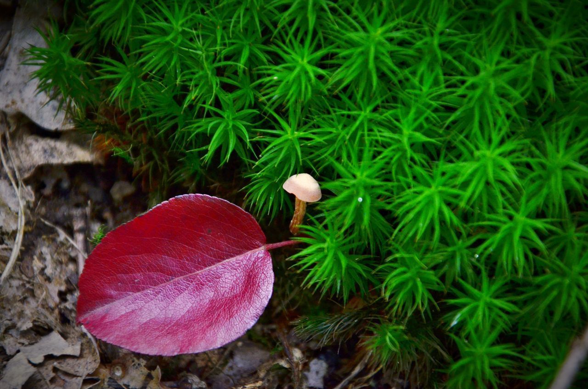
range to the dry twig at 63,234 = 6.0 in
the red leaf at 178,277 distance from lens = 5.5 in
the dry brown leaf at 50,347 depth (from camera) = 5.8 in
greater camera distance (the small mushroom, the surface at 70,309) = the surface at 70,309
which farther the surface at 53,182 vs the surface at 274,14 = the surface at 53,182
the surface at 535,22 distance from lens = 5.0 in
the red leaf at 178,277 / the dry brown leaf at 50,347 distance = 1.8 in
